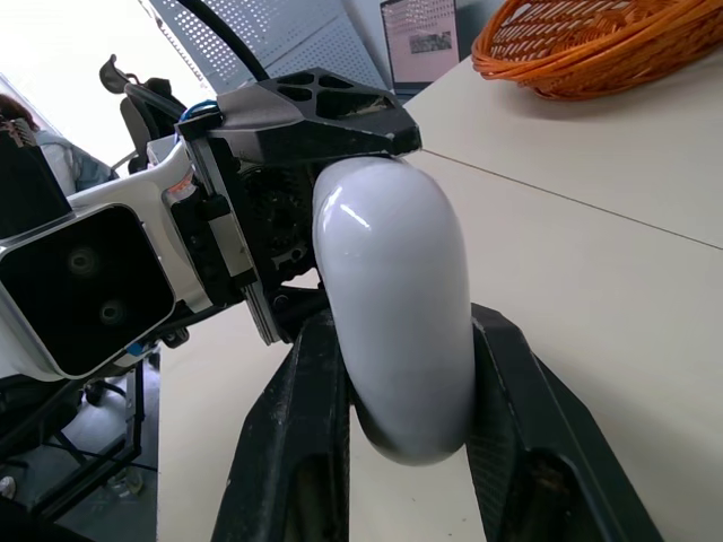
1. what's the real distance the surface at (302, 296) to the surface at (331, 232)
No need to be exact. Write numbers in words.
nine centimetres
2. Which is at less depth: the surface at (720, 454) or the surface at (625, 225)?
the surface at (720, 454)
3. In this photo, does the surface at (356, 264) lie less than 4 centimetres from the point the shot was taken from? True or false?
false
4. What distance is there between the surface at (720, 454) and the surface at (703, 252)? No need to be exact. Write numbers in words.
twelve centimetres
5. Determine whether the surface at (331, 232) is located at a distance greater than 10 centimetres from the camera. True or false?
false
6. What's the z-distance of the surface at (356, 224) from the camera? No need to be exact. Write numbers in words.
six centimetres
